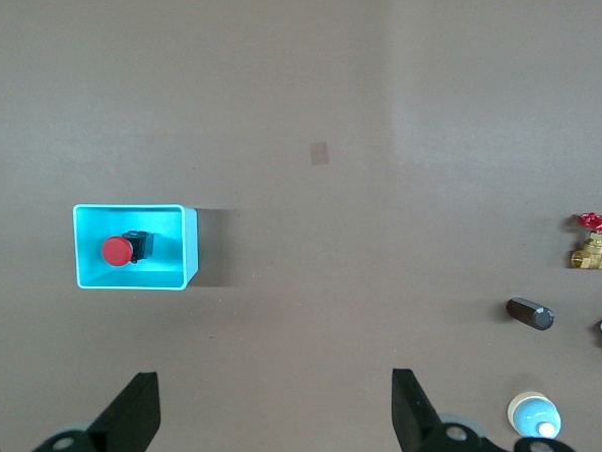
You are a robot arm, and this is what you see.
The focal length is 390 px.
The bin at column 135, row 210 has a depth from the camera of 56 centimeters.
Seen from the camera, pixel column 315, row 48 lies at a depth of 53 centimeters.
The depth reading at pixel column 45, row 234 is 57 centimeters.
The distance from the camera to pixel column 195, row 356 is 58 centimeters.
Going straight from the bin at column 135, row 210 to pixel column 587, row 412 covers 71 centimeters.
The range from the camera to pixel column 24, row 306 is 59 centimeters.
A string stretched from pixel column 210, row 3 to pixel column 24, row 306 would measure 52 centimeters.
